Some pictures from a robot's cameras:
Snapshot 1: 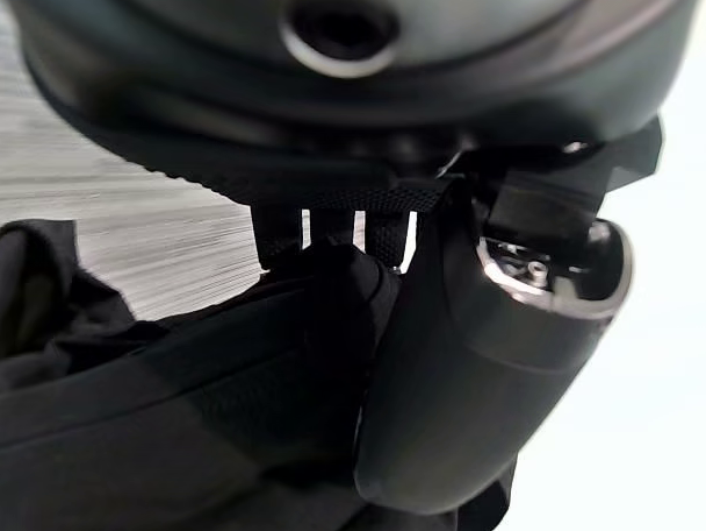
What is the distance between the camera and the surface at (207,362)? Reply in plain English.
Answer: Its depth is about 101 mm.
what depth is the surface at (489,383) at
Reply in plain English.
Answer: 64 mm, roughly.
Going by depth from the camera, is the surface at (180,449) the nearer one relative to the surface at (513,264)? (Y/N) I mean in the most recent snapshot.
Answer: N
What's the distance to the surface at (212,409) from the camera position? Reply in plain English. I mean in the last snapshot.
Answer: I'd say 96 mm.
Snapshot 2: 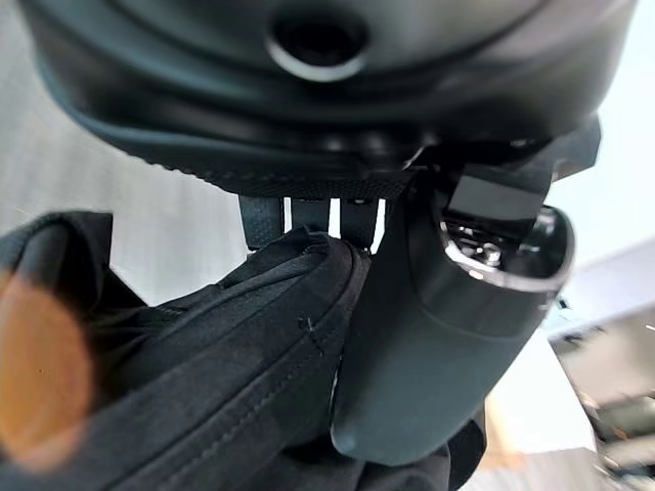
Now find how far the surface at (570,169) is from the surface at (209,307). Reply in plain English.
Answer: Somewhere around 100 mm.
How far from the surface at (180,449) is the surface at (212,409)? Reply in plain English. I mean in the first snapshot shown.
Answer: Best guess: 11 mm.
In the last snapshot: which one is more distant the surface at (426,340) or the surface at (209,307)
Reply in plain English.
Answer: That would be the surface at (209,307).
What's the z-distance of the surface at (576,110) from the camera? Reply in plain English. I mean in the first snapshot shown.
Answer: Looks like 52 mm.
